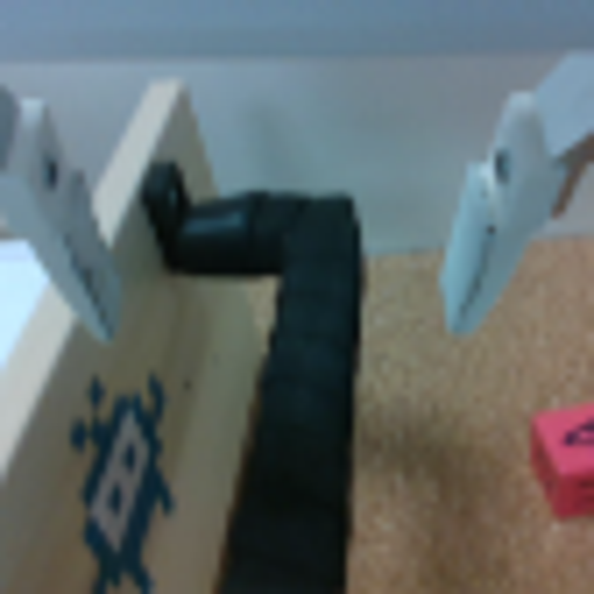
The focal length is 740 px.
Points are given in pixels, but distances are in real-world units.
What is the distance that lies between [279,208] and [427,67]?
192 millimetres

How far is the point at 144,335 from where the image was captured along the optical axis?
0.273 metres

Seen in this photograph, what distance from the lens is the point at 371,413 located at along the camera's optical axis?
0.399 metres

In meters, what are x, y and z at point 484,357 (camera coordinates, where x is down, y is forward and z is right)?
(0.033, 0.414, 0.100)

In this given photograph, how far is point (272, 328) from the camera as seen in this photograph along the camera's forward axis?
234 millimetres

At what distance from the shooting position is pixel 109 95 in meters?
0.462

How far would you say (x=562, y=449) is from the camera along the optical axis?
326 mm

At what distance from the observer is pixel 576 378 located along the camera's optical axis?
393mm

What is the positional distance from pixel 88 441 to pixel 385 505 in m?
0.176

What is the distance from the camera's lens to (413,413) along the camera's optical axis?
395 mm

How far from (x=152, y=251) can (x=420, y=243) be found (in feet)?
0.815

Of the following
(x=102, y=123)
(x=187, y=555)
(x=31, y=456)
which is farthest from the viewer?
(x=102, y=123)

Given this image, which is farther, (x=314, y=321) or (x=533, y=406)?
(x=533, y=406)

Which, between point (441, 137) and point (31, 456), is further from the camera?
point (441, 137)

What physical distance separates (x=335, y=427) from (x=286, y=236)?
89 mm

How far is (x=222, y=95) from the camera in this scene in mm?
454

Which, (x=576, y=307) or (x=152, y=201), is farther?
(x=576, y=307)

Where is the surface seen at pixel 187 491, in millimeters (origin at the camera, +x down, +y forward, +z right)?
(81, 310, -48)

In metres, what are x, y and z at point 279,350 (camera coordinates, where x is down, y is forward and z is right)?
(0.016, 0.225, -0.007)

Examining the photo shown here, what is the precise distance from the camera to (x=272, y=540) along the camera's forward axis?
7.07 inches

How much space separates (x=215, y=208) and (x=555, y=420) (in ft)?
0.589

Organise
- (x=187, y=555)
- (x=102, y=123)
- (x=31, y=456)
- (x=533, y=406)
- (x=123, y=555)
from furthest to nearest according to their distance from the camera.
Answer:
1. (x=102, y=123)
2. (x=533, y=406)
3. (x=187, y=555)
4. (x=123, y=555)
5. (x=31, y=456)

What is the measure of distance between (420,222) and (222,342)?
0.619ft
